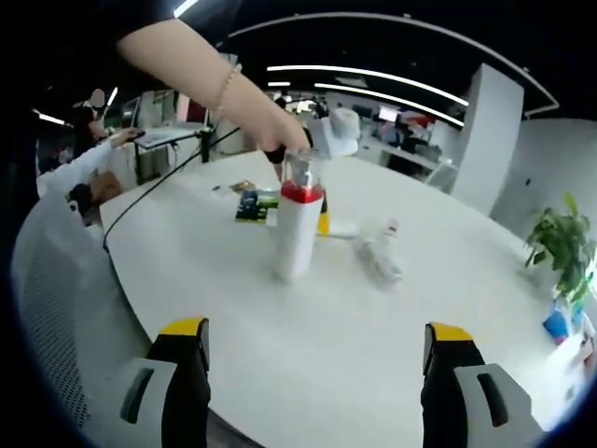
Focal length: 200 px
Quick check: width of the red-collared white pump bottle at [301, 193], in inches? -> About 1.7 inches
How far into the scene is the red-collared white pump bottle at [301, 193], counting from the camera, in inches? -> About 7.5 inches
